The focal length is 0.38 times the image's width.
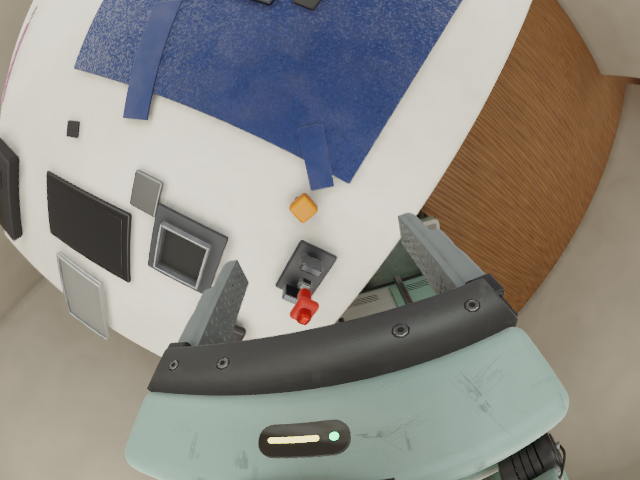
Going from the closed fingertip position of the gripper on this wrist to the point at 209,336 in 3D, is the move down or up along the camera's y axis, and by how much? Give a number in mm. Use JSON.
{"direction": "down", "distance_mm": 38}

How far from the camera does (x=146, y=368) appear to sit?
3.326 ft

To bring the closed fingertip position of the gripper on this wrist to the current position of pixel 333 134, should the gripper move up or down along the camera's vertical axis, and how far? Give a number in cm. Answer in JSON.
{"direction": "up", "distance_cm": 13.3}

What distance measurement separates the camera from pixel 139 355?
41.23 inches

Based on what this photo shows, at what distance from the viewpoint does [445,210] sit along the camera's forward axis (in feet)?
3.658

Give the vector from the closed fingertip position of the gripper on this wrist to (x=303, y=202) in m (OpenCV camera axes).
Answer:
(-0.019, -0.052, 0.138)

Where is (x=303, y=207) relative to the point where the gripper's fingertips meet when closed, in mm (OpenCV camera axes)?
(-19, -47, 141)

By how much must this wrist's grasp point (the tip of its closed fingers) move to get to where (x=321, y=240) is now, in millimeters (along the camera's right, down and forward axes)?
(3, -6, 186)

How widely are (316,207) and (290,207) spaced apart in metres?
0.032

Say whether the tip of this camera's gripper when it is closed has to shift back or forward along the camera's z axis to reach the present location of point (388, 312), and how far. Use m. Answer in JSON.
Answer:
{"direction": "back", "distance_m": 0.090}

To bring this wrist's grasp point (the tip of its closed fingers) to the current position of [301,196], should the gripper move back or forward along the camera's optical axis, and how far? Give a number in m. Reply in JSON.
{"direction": "forward", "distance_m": 0.140}

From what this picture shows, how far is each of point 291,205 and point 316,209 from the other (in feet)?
0.102

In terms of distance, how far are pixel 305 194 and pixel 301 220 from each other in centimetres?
3.3

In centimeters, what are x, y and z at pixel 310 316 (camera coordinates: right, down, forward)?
(-1.1, 8.6, 26.2)

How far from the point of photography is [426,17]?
19.6 cm

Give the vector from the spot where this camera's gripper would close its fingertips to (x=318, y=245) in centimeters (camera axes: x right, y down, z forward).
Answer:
(-0.1, 0.1, 18.9)

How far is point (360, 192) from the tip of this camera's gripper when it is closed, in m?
0.180

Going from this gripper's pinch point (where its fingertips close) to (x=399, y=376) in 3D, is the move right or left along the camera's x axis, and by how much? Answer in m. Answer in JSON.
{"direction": "right", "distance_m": 0.018}

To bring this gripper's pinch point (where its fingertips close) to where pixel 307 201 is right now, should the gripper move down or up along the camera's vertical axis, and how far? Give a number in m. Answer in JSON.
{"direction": "up", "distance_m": 0.054}

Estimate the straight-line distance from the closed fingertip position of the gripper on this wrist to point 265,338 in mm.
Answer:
90
